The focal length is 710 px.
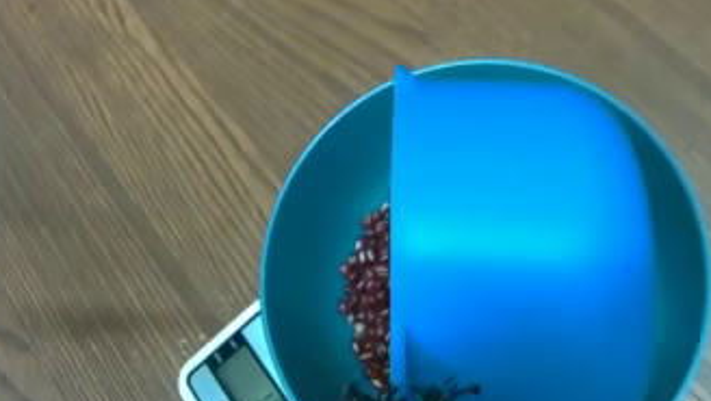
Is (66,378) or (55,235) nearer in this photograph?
(66,378)

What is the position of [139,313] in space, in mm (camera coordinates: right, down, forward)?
(-116, 61, 395)

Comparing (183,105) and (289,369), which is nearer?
(289,369)

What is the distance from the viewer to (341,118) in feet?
0.938

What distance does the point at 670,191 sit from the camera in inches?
9.94

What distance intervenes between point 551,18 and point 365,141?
158 millimetres

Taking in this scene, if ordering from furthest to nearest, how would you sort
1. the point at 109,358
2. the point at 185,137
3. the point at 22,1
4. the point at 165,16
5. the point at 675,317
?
the point at 22,1, the point at 165,16, the point at 185,137, the point at 109,358, the point at 675,317

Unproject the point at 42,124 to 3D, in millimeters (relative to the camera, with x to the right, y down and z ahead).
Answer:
(-190, -47, 446)

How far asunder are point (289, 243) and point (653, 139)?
14.7 centimetres

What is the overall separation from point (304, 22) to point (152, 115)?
10.6 centimetres

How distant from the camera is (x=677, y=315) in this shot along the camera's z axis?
257 mm

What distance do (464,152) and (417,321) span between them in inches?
1.18

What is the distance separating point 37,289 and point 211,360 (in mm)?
124

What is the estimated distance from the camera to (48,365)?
1.308 feet

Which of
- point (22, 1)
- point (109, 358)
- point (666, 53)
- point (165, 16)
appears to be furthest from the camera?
point (22, 1)

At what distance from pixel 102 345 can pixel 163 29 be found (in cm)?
19.3

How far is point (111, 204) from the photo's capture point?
1.372 ft

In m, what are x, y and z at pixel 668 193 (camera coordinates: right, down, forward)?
(0.118, -0.002, 0.255)

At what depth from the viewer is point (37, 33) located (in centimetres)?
46.8

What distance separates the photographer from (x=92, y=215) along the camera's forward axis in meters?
0.419

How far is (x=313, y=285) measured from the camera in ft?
0.991

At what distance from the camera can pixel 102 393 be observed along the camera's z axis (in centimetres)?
38.7

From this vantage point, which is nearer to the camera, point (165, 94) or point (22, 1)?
point (165, 94)
